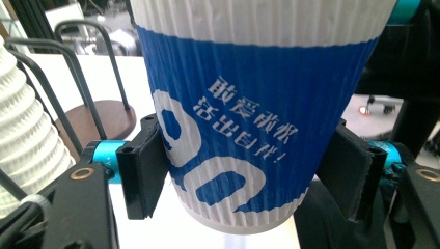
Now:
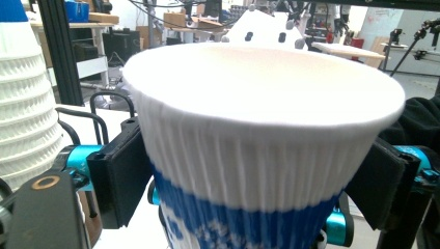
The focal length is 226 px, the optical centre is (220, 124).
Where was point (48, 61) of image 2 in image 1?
[11, 12]
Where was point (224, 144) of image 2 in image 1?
moved
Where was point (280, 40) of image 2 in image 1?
out of view
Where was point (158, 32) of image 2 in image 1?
out of view
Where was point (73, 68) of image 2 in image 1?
[41, 17]
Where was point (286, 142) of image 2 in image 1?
moved
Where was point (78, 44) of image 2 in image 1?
out of view
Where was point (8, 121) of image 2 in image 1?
out of view
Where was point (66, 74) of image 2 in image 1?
[35, 24]
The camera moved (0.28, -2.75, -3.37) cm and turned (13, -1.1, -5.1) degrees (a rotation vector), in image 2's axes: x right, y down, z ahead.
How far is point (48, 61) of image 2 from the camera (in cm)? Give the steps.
Match in image 1: (11, 12)
Lens distortion: small
Corrected for the turn = (11, 12) rotated by (-13, 1.1, 5.1) degrees = (44, 56)
Shift in y = 56 − 61 = -5 px, too small to triangulate
Depth ≈ 188.3 cm
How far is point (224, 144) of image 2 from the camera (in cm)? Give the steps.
Match in image 1: it moved, so can't triangulate
Depth ≈ 4.3 cm
